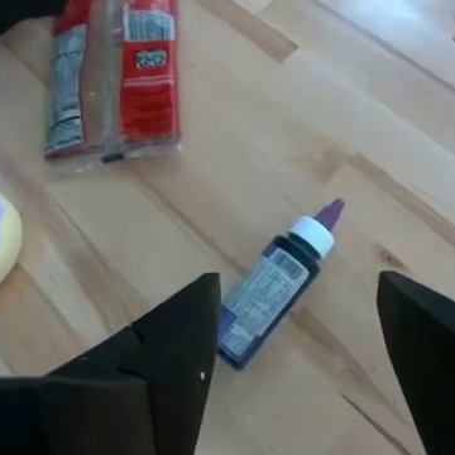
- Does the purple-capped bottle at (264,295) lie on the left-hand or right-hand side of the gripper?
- Pretty sure it's left.
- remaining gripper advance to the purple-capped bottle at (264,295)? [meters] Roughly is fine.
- Approximately 0.11 meters.
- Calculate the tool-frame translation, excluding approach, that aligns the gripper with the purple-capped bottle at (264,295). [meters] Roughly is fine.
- The gripper should go 0.01 meters left and 0.06 meters down.
